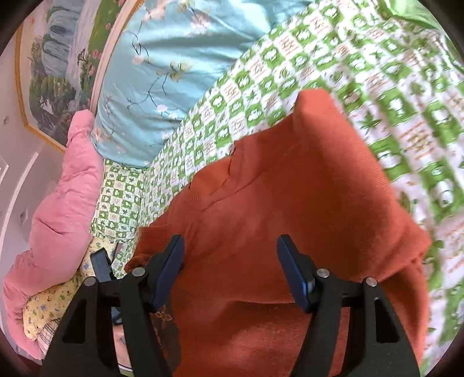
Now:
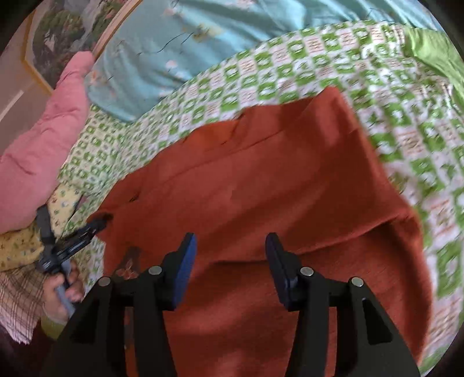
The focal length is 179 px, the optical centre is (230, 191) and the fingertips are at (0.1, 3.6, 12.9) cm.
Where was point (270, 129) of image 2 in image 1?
[265, 159]
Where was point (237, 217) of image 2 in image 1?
[248, 256]
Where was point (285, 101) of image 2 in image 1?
[273, 122]
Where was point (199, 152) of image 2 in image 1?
[205, 196]
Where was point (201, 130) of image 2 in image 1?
[201, 173]
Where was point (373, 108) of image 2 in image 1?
[367, 105]
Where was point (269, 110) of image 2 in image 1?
[260, 137]
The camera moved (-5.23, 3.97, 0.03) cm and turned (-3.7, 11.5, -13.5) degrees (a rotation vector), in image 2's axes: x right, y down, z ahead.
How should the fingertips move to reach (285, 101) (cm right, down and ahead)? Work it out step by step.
Same point in image 1: (273, 122)
Lens distortion: too large to triangulate
Depth by eye: about 27.3 cm
Right of the camera: about 9.6 cm
Down from the camera: about -15.6 cm
From the fingertips = (right, down, depth) - fingertips = (9.6, -15.6, 27.3) - (0.1, 3.6, 12.9) = (9.5, -19.2, 14.4) cm
Would the fingertips close on that exact spot? no
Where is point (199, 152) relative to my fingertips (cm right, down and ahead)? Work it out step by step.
Same point in image 1: (205, 196)
Lens distortion: small
With the camera's turn undone = (205, 196) rotated by (3.7, -11.5, 13.5) degrees = (168, 174)
Shift in x = 168 - 199 = -31 px
Pixels from centre = 168 - 230 = -62 px
Depth = (focal length * move right - pixels from centre * move ahead) / shift = (179 * (-5.23) - (-62) * 0.03) / (-31) = (-936.17 - (-1.86)) / (-31) = -934.31 / (-31) = 30.1 cm
Right of the camera = (x - centre x) * depth / focal length = (199 - 230) * 30.1 / 179 = -5.2 cm
Down from the camera = (y - centre y) * depth / focal length = (152 - 191) * 30.1 / 179 = -6.6 cm
From the fingertips = (right, down, depth) - fingertips = (-5.2, -6.6, 30.1) - (0.1, 3.6, 12.9) = (-5.3, -10.2, 17.2) cm
Would the fingertips close on that exact spot? no
